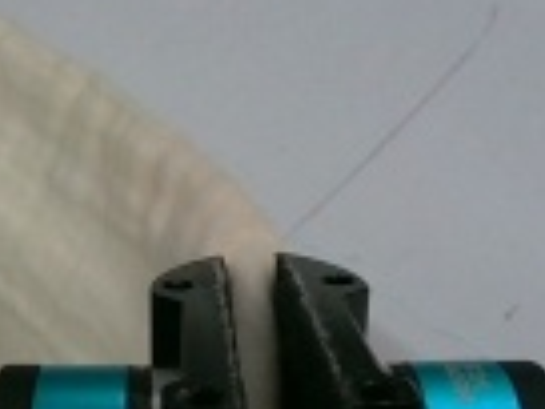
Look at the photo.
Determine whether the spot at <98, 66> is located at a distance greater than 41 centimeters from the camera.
nope

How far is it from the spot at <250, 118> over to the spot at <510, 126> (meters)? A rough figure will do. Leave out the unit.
0.07

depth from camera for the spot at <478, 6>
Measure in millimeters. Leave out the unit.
263

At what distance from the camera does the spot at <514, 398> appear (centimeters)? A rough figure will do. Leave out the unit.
8

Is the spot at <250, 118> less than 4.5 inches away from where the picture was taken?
nope

